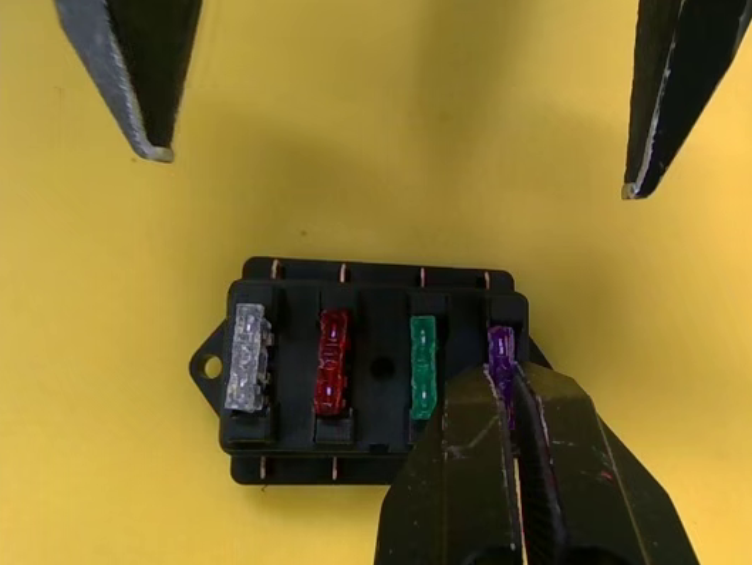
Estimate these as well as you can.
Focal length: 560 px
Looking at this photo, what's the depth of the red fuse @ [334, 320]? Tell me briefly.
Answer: 4.6in, roughly.
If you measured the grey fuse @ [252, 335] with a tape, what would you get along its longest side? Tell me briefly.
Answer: Probably 0.8in.
